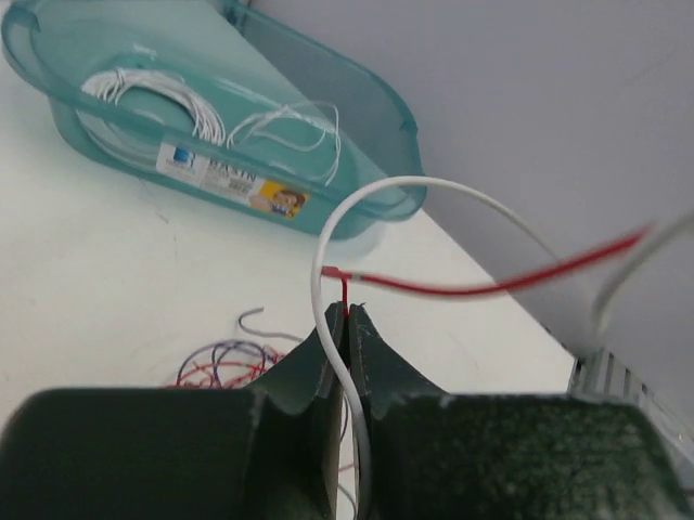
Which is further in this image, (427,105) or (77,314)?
(427,105)

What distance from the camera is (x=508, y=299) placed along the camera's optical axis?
0.538 metres

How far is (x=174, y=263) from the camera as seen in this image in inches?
13.47

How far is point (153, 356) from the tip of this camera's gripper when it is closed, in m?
0.204

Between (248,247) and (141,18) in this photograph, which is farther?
(141,18)

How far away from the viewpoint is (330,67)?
51.0 cm

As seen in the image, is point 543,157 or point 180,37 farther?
point 543,157

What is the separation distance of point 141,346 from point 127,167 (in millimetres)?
157

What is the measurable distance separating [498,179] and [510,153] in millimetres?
37

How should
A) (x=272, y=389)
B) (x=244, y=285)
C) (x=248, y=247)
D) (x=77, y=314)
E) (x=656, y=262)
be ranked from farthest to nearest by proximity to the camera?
(x=656, y=262) → (x=248, y=247) → (x=244, y=285) → (x=77, y=314) → (x=272, y=389)

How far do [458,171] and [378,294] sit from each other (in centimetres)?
24.4

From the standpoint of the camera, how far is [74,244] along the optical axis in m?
0.311

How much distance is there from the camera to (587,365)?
572mm

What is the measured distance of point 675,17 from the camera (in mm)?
397

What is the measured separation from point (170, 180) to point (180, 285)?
9.6 centimetres

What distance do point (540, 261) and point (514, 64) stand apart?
25.1 cm

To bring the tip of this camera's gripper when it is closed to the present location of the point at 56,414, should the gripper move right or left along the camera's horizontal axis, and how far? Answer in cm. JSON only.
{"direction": "left", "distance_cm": 2.1}

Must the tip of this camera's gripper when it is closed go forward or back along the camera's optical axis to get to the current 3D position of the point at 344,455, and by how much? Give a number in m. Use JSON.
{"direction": "back", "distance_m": 0.062}

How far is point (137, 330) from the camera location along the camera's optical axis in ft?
0.981

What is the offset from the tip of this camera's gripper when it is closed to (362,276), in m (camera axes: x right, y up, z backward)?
(0.015, 0.007, -0.272)

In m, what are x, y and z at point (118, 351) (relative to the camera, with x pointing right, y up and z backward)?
(-0.156, -0.057, -0.286)

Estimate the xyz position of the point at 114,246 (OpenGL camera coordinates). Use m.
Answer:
(-0.182, 0.016, -0.326)

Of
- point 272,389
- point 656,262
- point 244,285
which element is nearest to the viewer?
point 272,389

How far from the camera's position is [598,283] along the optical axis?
545 mm

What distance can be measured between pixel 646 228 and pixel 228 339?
0.476 meters

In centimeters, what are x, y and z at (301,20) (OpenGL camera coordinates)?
(-6.8, 35.3, -60.5)

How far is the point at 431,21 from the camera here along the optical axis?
51.3 cm
